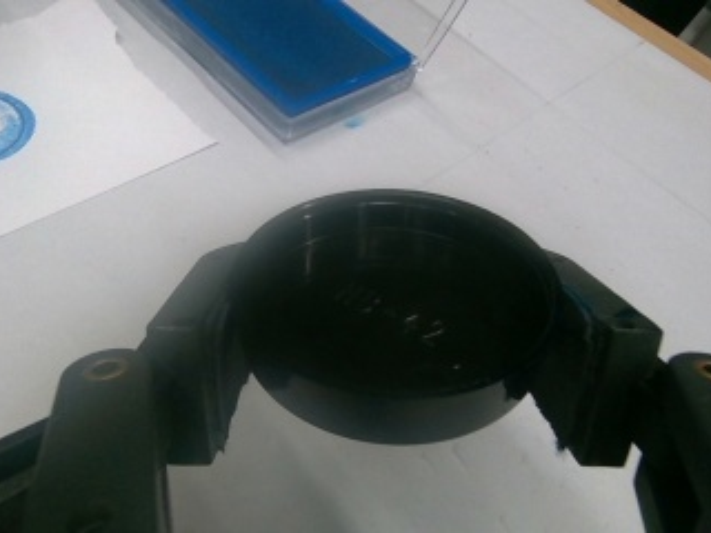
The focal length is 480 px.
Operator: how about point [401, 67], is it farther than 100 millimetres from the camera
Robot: yes
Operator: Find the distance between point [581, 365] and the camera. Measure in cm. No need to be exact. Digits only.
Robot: 8
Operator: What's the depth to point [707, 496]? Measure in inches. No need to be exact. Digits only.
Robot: 2
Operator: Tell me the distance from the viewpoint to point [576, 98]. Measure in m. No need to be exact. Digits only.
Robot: 0.29
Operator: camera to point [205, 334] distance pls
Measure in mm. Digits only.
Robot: 70
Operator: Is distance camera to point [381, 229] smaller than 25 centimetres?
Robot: yes
